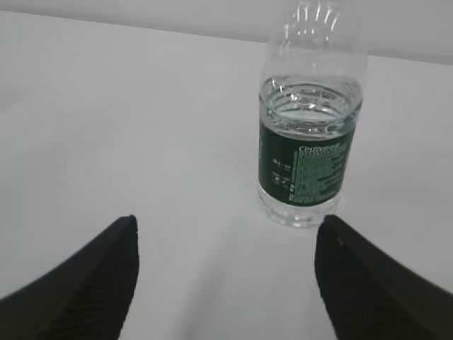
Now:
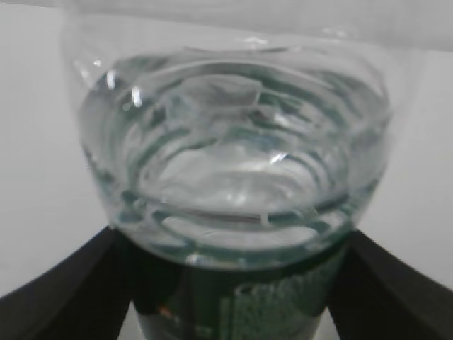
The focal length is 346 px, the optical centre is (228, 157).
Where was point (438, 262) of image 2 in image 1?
[408, 185]
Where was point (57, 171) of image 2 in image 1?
[197, 133]
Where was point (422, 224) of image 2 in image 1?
[404, 167]
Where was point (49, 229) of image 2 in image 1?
[200, 159]
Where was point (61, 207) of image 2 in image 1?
[203, 150]
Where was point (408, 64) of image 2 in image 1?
[424, 74]
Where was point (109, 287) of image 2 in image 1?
on the gripper
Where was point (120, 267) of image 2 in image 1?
on the gripper
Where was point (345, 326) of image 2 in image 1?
on the gripper
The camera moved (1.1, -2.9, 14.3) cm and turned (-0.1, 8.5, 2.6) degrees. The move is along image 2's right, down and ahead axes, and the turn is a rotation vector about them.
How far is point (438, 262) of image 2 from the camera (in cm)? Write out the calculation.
Same point in image 1: (408, 185)
Lens distortion: small
Without the rotation = (408, 185) rotated by (0.1, -8.5, -2.6) degrees = (348, 176)
Disparity in x = 348 - 438 = -90 px
Pixels from centre = 348 - 228 = 120 px
Depth = (focal length * move right - pixels from centre * move ahead) / disparity = (346 * 1.1 - 120 * 14.3) / (-90) = (380.6 - 1716) / (-90) = -1335.4 / (-90) = 14.8 cm
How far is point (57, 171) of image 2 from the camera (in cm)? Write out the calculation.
Same point in image 1: (197, 133)
Lens distortion: small
Without the rotation = (197, 133) rotated by (0.1, -8.5, -2.6) degrees = (143, 134)
Disparity in x = 143 - 57 = 86 px
Pixels from centre = 143 - 228 = -85 px
Depth = (focal length * move right - pixels from centre * move ahead) / disparity = (346 * 1.1 - (-85) * 14.3) / 86 = (380.6 - (-1215.5)) / 86 = 1596.1 / 86 = 18.6 cm
